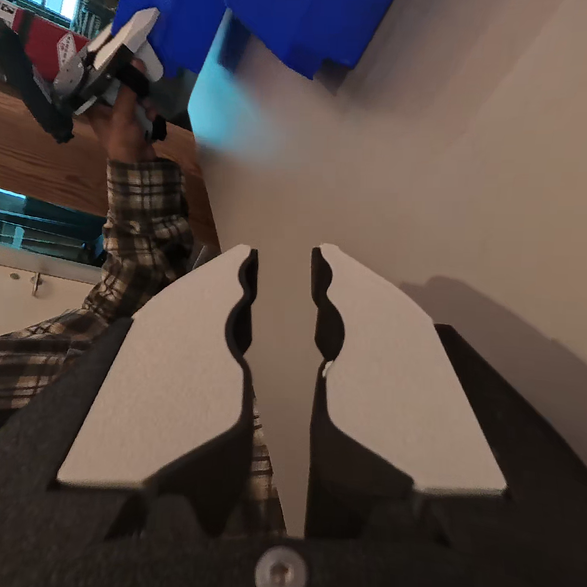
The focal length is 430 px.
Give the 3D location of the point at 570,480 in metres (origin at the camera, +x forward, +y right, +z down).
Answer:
(0.066, 0.042, 0.028)

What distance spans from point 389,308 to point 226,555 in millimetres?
64

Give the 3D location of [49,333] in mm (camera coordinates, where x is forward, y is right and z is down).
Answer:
(441, -255, 42)

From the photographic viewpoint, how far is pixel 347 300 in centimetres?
10.2

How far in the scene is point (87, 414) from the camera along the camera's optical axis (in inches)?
2.84

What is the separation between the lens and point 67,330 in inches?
18.25

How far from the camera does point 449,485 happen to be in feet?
0.210

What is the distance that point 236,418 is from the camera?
72 millimetres

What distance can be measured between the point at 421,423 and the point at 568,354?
102 mm

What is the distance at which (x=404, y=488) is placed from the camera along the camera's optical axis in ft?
0.211

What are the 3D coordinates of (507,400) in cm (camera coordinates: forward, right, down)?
(7.8, 3.8, 1.9)

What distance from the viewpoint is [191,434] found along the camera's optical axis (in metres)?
0.070

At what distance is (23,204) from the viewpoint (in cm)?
390.3

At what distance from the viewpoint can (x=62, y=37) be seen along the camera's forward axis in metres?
0.677
